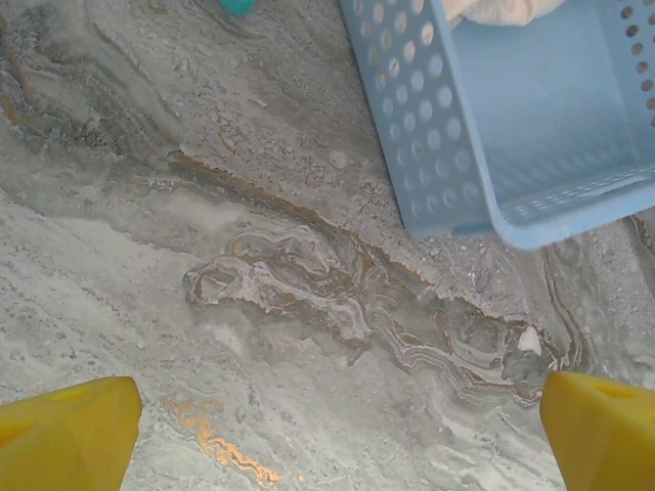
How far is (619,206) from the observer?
20.0 centimetres

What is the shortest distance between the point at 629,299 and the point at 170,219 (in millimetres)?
339

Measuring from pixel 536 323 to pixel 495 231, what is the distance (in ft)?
0.47

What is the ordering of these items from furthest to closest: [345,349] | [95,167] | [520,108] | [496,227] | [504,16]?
[520,108], [504,16], [345,349], [95,167], [496,227]

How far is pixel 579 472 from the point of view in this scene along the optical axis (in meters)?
0.08

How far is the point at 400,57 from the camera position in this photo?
19.2cm

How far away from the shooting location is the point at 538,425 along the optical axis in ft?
0.88

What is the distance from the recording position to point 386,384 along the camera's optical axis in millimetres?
229

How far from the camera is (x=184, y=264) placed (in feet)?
0.64

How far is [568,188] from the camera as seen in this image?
0.971 feet

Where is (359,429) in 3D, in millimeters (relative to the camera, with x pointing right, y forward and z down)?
(15, 221, 101)

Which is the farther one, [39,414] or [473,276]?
[473,276]

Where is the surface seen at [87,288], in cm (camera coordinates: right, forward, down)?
(-11.1, 18.0, 1.9)

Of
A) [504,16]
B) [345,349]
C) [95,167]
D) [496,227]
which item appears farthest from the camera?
[504,16]

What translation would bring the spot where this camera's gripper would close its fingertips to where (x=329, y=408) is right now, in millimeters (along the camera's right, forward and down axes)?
(-3, 123, 53)

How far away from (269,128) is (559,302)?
0.761 ft

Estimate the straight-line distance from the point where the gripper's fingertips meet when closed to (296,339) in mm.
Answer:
122

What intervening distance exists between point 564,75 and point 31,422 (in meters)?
0.37

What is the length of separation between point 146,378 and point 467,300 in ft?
0.62

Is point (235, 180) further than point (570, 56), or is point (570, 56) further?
point (570, 56)

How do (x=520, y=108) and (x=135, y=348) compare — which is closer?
(x=135, y=348)

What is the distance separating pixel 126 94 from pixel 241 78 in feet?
0.19

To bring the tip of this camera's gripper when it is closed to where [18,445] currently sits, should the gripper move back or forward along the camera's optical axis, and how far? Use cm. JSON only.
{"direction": "back", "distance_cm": 3.0}

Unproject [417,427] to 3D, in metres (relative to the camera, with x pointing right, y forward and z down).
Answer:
(0.049, 0.234, 0.106)

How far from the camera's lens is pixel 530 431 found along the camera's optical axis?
0.868 ft

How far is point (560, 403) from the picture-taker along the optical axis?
86 mm

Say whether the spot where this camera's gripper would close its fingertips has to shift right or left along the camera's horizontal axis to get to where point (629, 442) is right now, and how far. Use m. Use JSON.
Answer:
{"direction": "right", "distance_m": 0.049}
